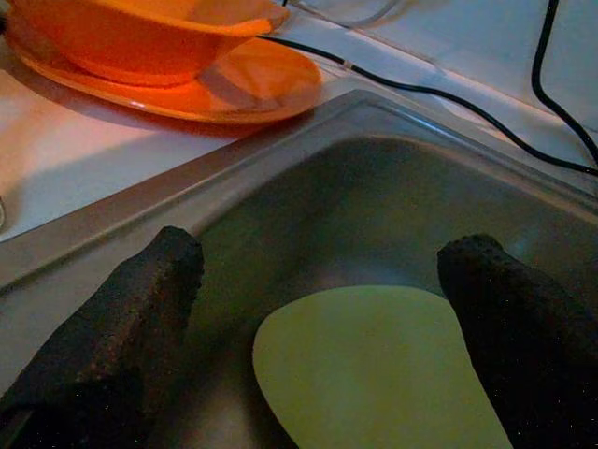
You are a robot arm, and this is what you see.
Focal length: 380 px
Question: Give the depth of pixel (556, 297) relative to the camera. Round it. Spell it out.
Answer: Seven centimetres.

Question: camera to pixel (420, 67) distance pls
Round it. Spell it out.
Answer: Forty centimetres.

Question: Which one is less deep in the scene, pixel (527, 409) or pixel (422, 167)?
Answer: Pixel (527, 409).

